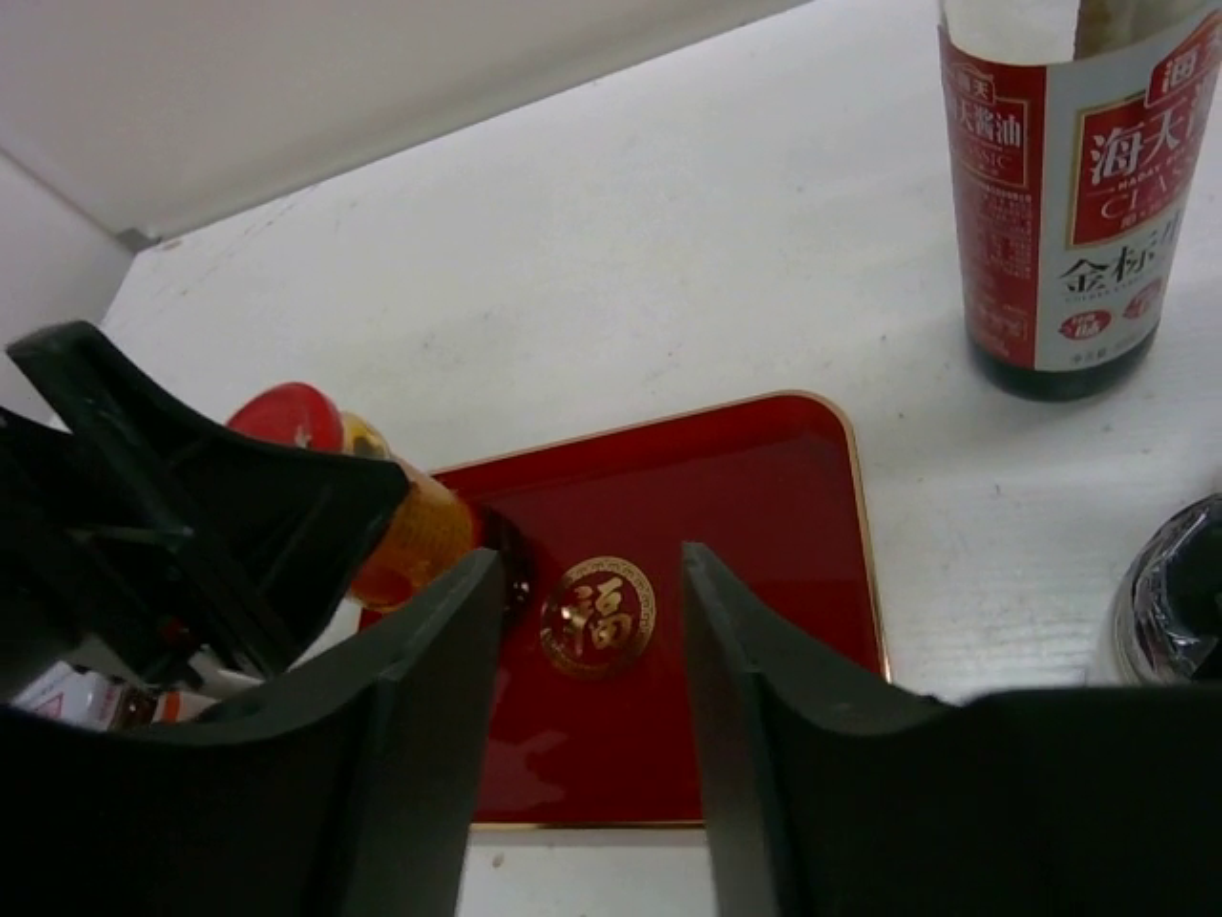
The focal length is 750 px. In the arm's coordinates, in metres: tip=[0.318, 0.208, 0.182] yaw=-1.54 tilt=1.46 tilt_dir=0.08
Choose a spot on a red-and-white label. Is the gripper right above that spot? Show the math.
Red-and-white label: pixel (1075, 153)
Going straight down, the gripper lands at: (797, 736)
Offset right in the image ≈ 0.120 m
Offset up in the image ≈ 0.101 m
Image right, in the arm's axes = (cos(yaw), sin(yaw)) = (cos(-1.54), sin(-1.54)) = (0.031, -1.000)
Image up, in the arm's axes = (-sin(yaw), cos(yaw)) = (1.000, 0.031)
Move = offset right × image right + offset up × image up = 0.120 × (0.031, -1.000) + 0.101 × (1.000, 0.031) = (0.105, -0.117) m
Goal = tip + move = (0.318, 0.208) + (0.105, -0.117) = (0.423, 0.091) m
Length of the move = √(0.105² + (-0.117)²) = 0.157 m
Lined up (within 0.02 m)? 0.157 ≥ 0.02, so no
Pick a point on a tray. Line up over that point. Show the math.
Tray: pixel (753, 478)
Going straight down, the gripper lands at: (797, 736)
Offset right in the image ≈ -0.003 m
Offset up in the image ≈ 0.108 m
Image right, in the arm's axes = (cos(yaw), sin(yaw)) = (cos(-1.54), sin(-1.54)) = (0.031, -1.000)
Image up, in the arm's axes = (-sin(yaw), cos(yaw)) = (1.000, 0.031)
Move = offset right × image right + offset up × image up = -0.003 × (0.031, -1.000) + 0.108 × (1.000, 0.031) = (0.108, 0.006) m
Goal = tip + move = (0.318, 0.208) + (0.108, 0.006) = (0.426, 0.214) m
Length of the move = √(0.108² + 0.006²) = 0.108 m
Lined up to begin with (within 0.02 m)? 0.108 ≥ 0.02, so no
